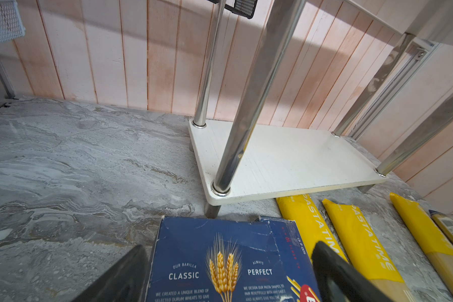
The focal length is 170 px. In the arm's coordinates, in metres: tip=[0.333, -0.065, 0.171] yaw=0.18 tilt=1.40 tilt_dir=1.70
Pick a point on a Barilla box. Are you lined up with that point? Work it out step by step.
Barilla box: pixel (216, 261)
Spot straight below the gripper: (203, 299)
Gap right in the picture ≈ 0.009 m
Gap up in the picture ≈ 0.030 m
Picture right, in the arm's axes = (cos(yaw), sin(yaw)) = (cos(0.18), sin(0.18)) = (0.984, 0.179)
Picture up, in the arm's axes = (-sin(yaw), cos(yaw)) = (-0.179, 0.984)
Move = gap right * picture right + gap up * picture up = 0.009 * (0.984, 0.179) + 0.030 * (-0.179, 0.984) = (0.003, 0.031) m
New position = tip + move = (0.333, -0.065) + (0.003, 0.031) = (0.336, -0.034) m
Distance to move = sqrt(0.003^2 + 0.031^2) = 0.031 m
Lined up (within 0.02 m)? 0.031 >= 0.02, so no
